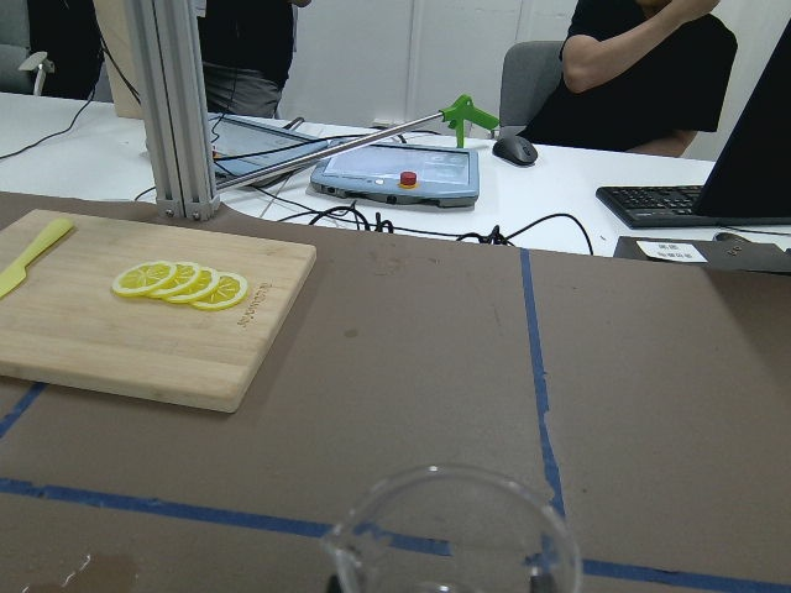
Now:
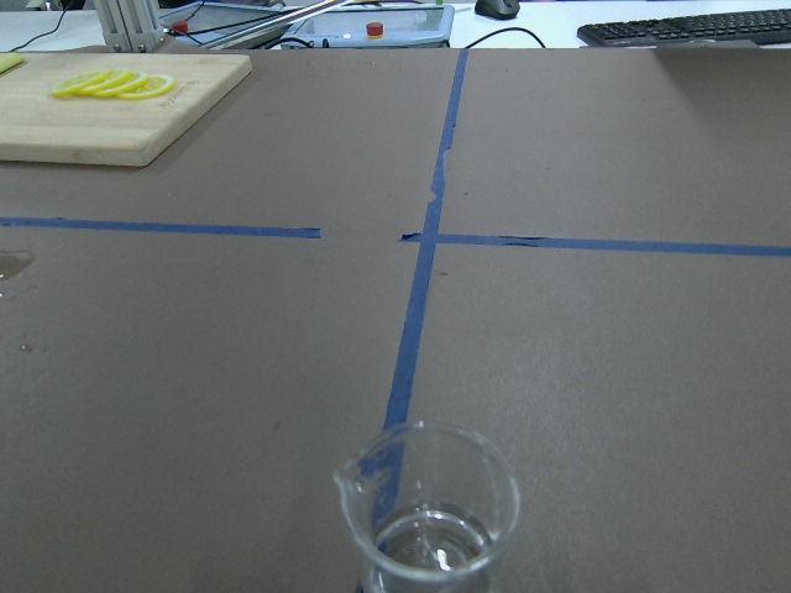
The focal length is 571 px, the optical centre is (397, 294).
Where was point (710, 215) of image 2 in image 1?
out of view
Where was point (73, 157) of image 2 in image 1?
[154, 396]
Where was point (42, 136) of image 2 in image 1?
[119, 365]
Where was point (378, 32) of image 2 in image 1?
[411, 183]
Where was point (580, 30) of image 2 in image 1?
[599, 191]
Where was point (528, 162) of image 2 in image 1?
[632, 440]
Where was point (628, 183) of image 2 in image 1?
[738, 483]
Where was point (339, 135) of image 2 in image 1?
[430, 376]
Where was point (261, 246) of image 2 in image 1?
[389, 565]
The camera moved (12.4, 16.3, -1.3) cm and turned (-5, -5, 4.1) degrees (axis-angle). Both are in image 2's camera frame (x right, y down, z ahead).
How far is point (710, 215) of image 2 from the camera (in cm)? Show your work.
In image 1: out of view, so can't triangulate
Depth by eye ≈ 37.4 cm
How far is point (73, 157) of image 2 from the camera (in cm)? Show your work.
In image 1: (154, 396)
Lens distortion: small
With the camera's turn undone = (154, 396) rotated by (5, 5, -4.1) degrees = (219, 357)
Shift in y = 357 − 157 = 200 px
Pixels from centre = 357 − 294 = 63 px
Depth = (focal length × move down − pixels from centre × move ahead) ÷ shift = (571 × 16.3 − 63 × (-1.3)) ÷ 200 = (9307.3 − (-81.9)) ÷ 200 = 9389.2 ÷ 200 = 46.9 cm
